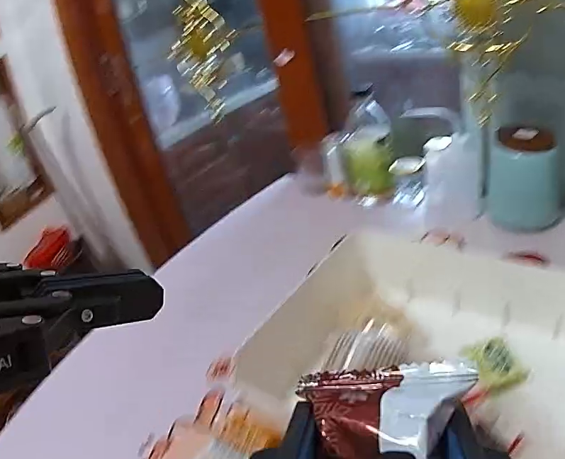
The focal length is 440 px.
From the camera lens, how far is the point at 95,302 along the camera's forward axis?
15.9 cm

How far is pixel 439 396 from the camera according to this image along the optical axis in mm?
102

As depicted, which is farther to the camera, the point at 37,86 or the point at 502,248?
the point at 37,86

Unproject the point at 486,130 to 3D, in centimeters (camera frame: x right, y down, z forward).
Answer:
(32.3, -17.2, 64.1)

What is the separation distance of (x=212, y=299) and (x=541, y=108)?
1.886 feet

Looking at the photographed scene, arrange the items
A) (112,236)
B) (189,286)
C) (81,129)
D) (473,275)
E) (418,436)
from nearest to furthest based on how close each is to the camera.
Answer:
(418,436), (473,275), (189,286), (81,129), (112,236)

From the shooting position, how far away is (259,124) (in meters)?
1.94

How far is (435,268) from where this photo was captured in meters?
0.45

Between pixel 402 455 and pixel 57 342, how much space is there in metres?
0.11

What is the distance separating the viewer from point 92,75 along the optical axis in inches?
47.96

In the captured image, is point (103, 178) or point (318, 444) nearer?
point (318, 444)

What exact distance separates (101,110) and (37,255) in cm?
53.7

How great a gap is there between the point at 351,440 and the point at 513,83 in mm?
646

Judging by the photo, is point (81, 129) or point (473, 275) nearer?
point (473, 275)

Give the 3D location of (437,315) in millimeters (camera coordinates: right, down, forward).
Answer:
(175, 96, 461)

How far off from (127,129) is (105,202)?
1.238 feet

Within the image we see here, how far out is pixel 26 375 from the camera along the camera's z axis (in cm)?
10.6

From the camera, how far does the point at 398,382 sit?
0.11 metres

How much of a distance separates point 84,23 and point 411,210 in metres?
1.13

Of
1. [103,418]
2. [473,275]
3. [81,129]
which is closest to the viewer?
[473,275]

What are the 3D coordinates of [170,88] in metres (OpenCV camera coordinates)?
(-0.458, -0.559, 1.621)

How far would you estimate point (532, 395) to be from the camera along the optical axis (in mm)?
333

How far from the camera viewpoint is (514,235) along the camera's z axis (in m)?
0.55
